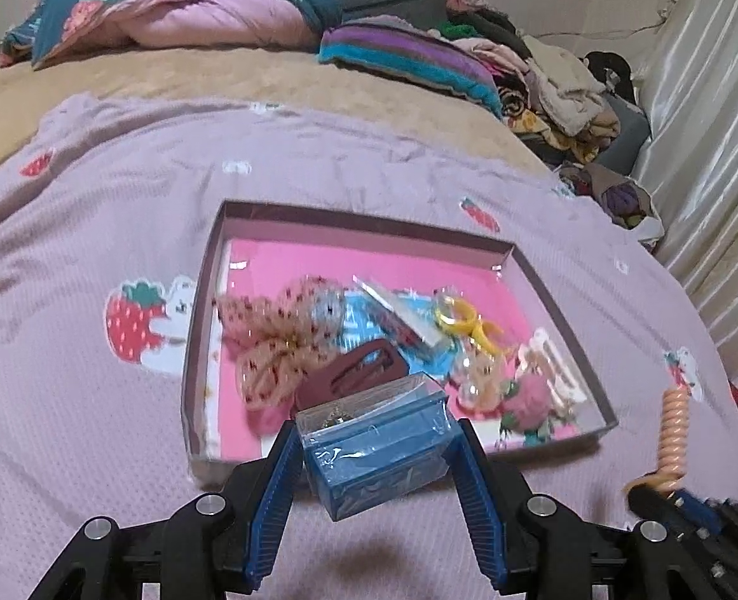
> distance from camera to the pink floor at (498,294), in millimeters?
388 mm
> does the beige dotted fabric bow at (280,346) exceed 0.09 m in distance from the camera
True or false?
true
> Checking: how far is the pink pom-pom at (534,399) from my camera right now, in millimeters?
254 mm
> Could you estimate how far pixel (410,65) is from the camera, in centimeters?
101.8 cm
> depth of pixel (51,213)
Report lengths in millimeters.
262 mm
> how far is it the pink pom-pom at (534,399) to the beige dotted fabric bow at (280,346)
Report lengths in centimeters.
17.8 cm
